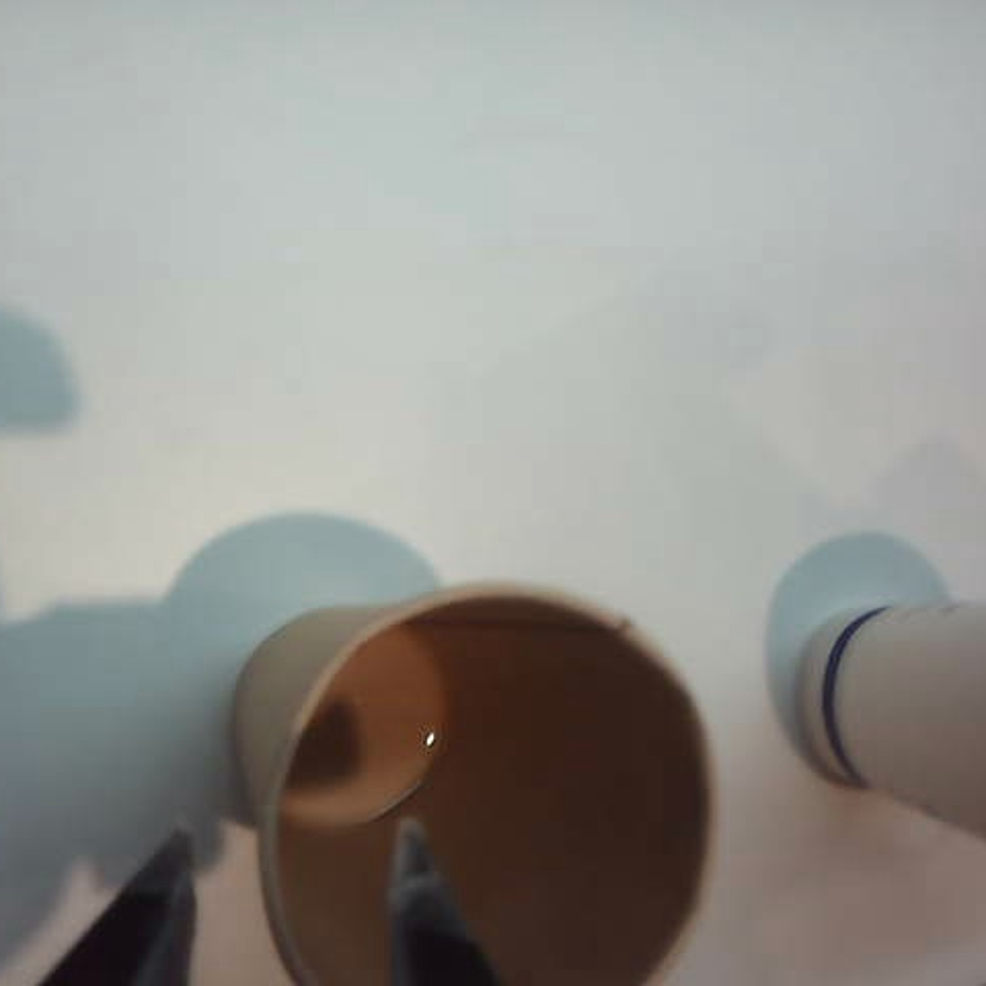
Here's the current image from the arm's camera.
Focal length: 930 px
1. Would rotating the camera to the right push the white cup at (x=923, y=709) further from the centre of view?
No.
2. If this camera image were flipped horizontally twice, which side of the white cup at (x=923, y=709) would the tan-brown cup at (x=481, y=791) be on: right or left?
Left.
